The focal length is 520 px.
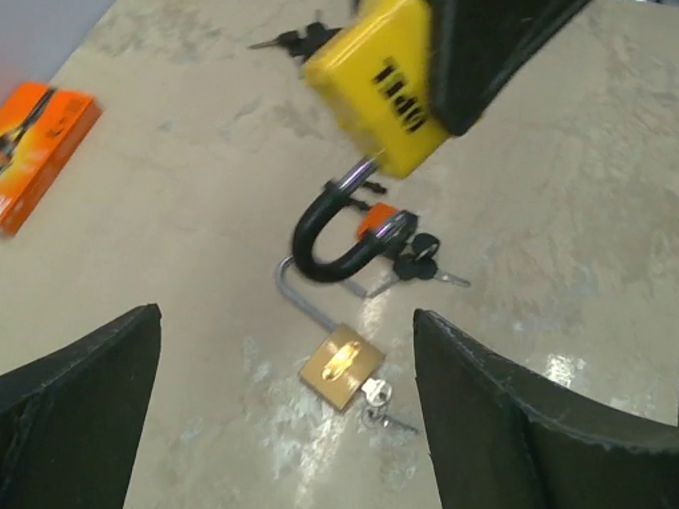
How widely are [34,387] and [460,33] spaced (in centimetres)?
13.0

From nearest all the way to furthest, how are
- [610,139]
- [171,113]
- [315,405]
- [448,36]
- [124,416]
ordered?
[124,416], [448,36], [315,405], [610,139], [171,113]

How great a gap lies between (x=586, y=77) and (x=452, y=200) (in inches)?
8.67

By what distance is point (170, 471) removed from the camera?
15.55 inches

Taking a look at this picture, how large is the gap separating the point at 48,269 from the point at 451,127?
0.458m

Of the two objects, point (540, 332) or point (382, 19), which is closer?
point (382, 19)

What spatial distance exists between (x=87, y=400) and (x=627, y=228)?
48.8cm

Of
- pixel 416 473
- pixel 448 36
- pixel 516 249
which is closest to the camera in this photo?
pixel 448 36

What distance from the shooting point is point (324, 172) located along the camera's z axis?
20.44 inches

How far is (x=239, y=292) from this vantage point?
46.2 cm

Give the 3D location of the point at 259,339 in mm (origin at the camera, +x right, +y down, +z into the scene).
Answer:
(-68, 72, 441)

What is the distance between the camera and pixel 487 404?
93mm

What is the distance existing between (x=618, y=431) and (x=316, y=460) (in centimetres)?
35.1

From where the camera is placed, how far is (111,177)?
0.530 meters

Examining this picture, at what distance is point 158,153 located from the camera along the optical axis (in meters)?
0.542

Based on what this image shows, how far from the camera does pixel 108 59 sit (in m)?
0.617

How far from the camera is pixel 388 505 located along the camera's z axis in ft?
1.241

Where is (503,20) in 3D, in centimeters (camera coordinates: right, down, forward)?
(4.6, -6.5, 14.5)

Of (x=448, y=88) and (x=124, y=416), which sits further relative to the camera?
(x=448, y=88)

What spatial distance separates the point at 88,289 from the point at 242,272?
145mm

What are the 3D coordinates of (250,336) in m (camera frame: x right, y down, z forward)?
(-0.076, 0.070, 0.442)

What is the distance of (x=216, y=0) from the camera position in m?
0.660
